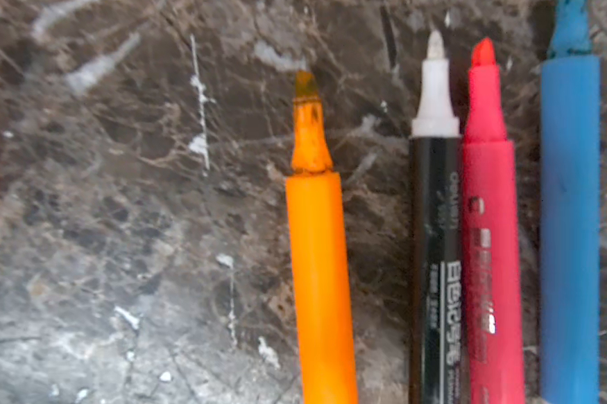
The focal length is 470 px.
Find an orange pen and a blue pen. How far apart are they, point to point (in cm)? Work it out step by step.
Orange pen: at (320, 271), depth ≈ 12.1 cm
Blue pen: at (569, 72), depth ≈ 12.6 cm
Gap in the image plane ≈ 8.3 cm
Depth gap = 12.6 - 12.1 = 0.5 cm
Total distance = √(gap in the image plane² + depth gap²) = √(8.3² + 0.5²) = 8.3 cm
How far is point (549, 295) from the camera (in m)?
0.133
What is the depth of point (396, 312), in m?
0.139
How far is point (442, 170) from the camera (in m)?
0.123
